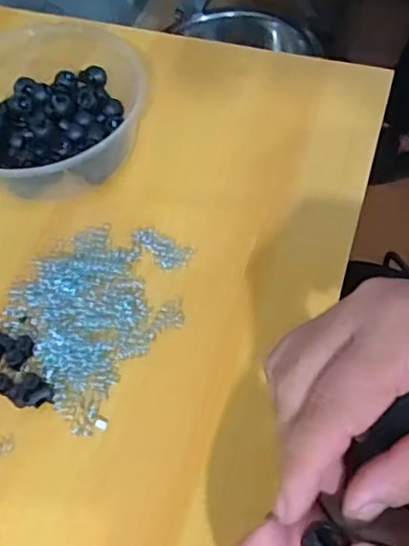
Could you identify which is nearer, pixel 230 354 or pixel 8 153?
pixel 230 354

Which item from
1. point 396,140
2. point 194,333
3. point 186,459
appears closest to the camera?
point 186,459

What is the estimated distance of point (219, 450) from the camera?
1.075 feet

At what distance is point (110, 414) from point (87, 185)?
0.163m

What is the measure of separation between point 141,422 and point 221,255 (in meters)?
0.116

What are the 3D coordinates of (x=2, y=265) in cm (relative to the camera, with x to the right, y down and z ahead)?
(-13.2, -0.5, 40.2)

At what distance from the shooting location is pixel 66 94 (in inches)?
17.46

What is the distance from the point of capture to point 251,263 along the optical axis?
38.5 centimetres

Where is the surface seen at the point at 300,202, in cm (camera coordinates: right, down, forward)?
(6.6, -4.8, 41.0)

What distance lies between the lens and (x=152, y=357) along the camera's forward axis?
35.6 centimetres

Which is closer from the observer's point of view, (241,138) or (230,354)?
(230,354)

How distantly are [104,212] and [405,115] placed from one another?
71.0 cm

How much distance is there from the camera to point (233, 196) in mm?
414

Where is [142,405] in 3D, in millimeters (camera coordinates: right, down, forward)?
(-34, 73, 343)

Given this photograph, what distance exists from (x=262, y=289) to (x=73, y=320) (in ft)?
0.379

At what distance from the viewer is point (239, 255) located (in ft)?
1.274

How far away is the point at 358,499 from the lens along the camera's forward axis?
0.219m

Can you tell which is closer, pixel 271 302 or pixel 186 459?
pixel 186 459

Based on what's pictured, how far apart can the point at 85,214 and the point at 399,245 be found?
2.116 feet

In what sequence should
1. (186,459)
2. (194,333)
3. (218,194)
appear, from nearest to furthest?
(186,459) → (194,333) → (218,194)

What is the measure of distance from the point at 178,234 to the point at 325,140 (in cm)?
13.4

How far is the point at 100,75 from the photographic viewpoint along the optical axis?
448 millimetres

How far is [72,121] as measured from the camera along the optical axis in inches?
17.21
